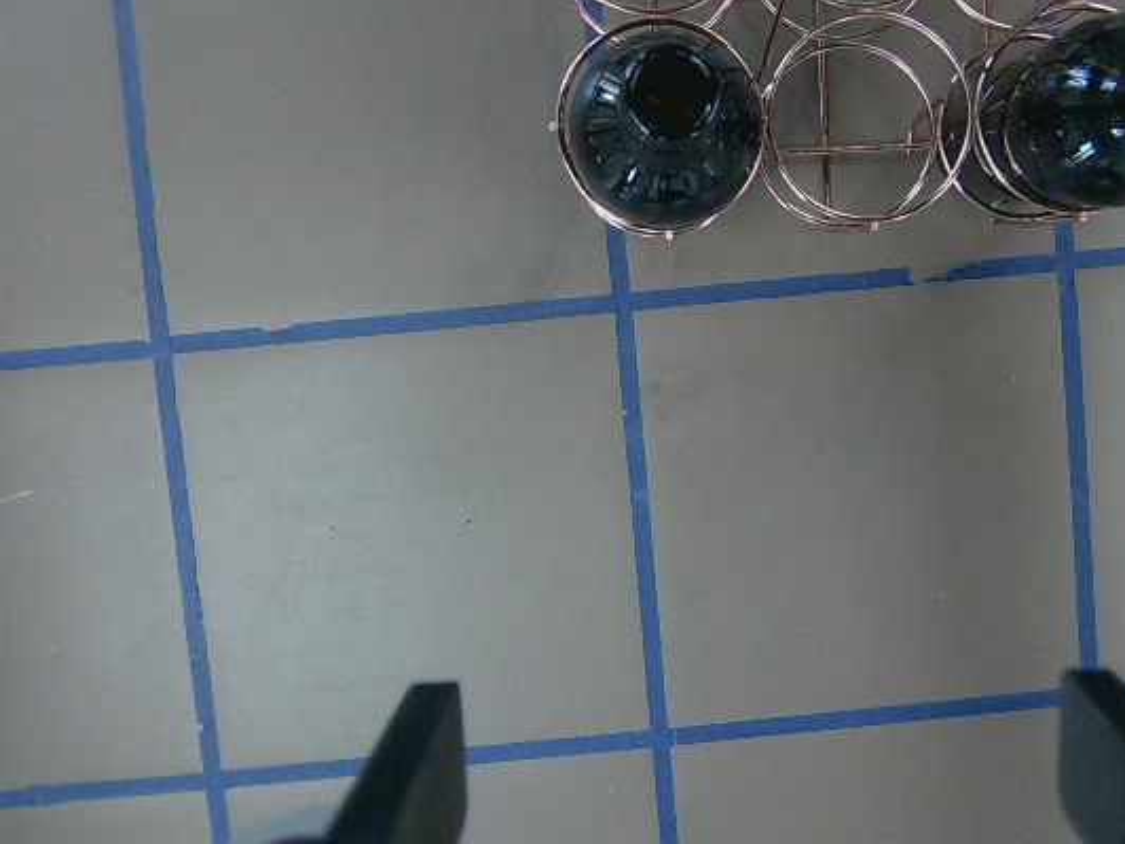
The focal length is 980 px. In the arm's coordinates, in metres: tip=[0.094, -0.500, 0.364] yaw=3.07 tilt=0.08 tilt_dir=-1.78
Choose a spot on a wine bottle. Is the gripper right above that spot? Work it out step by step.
Wine bottle: at (1111, 113)
Spot straight below the gripper: (699, 437)
Error right in the image ≈ 0.142 m
Error up in the image ≈ 0.132 m
Image right, in the arm's axes = (cos(yaw), sin(yaw)) = (cos(3.07), sin(3.07)) = (-0.997, 0.072)
Image up, in the arm's axes = (-sin(yaw), cos(yaw)) = (-0.072, -0.997)
Move = error right × image right + error up × image up = 0.142 × (-0.997, 0.072) + 0.132 × (-0.072, -0.997) = (-0.151, -0.121) m
New position = tip + move = (0.094, -0.500) + (-0.151, -0.121) = (-0.057, -0.621) m
Length of the move = √((-0.151)² + (-0.121)²) = 0.193 m
Lined up (within 0.02 m)? 0.193 ≥ 0.02, so no
